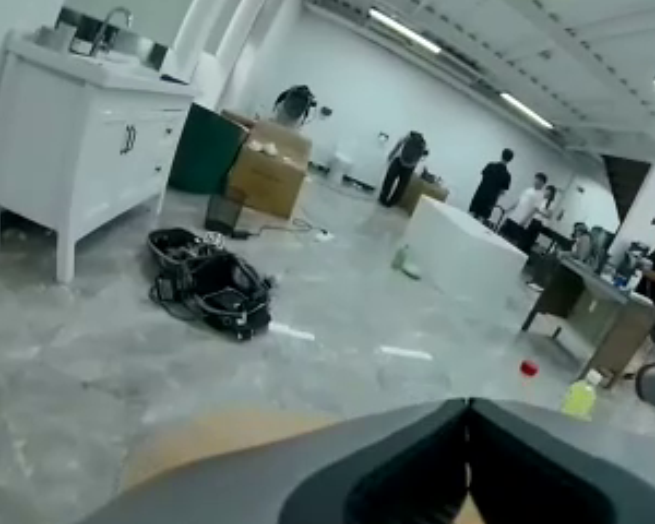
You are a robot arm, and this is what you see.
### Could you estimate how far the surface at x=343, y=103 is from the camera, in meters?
Roughly 5.055 m

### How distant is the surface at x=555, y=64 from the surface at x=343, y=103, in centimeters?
Roughly 322.3 cm

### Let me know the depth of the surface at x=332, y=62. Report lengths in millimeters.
Roughly 4857 mm

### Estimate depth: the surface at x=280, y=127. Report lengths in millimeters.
Roughly 3063 mm

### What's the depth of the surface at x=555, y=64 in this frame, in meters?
Roughly 2.956 m

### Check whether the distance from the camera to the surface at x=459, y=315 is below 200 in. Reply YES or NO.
YES

